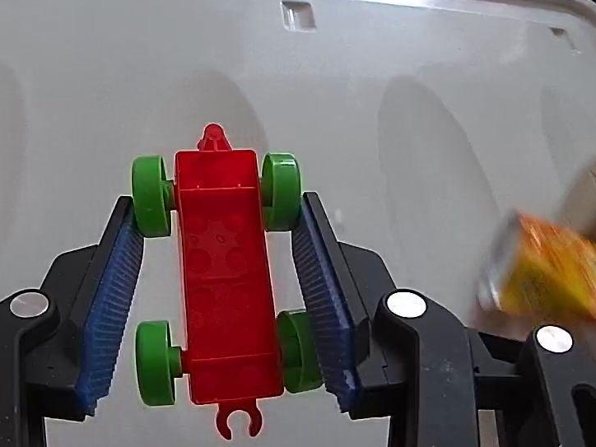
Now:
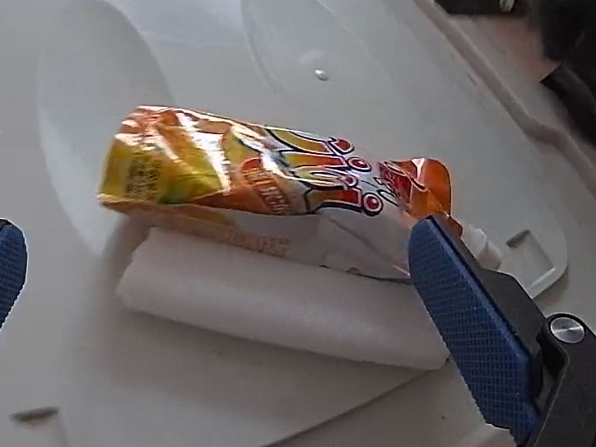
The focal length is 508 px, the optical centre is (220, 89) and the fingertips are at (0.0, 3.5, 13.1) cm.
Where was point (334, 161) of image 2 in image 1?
out of view
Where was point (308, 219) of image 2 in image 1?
out of view
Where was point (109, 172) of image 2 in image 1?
[509, 282]
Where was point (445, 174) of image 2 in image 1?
out of view
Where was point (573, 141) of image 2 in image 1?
out of view
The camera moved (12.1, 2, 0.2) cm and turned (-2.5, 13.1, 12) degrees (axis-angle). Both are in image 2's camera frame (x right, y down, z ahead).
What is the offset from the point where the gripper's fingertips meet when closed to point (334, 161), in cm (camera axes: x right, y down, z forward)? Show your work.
Same point in image 1: out of view, so can't triangulate
Depth by eye ~ 18.4 cm
Right of the camera = (x - centre x) * depth / focal length = (334 - 220) * 18.4 / 508 = 4.1 cm
Down from the camera = (y - centre y) * depth / focal length = (161 - 89) * 18.4 / 508 = 2.6 cm
From the fingertips = (right, down, depth) - fingertips = (4.1, 2.6, 18.4) - (0.0, 3.5, 13.1) = (4.1, -0.9, 5.3) cm
Between the fingers? no
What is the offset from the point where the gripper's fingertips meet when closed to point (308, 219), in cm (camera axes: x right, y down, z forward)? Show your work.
Same point in image 1: out of view, so can't triangulate
Depth by eye ~ 17.9 cm
Right of the camera ~ 3.2 cm
Down from the camera ~ 4.7 cm
From the fingertips = (right, down, depth) - fingertips = (3.2, 4.7, 17.9) - (0.0, 3.5, 13.1) = (3.2, 1.2, 4.8) cm
Between the fingers? no
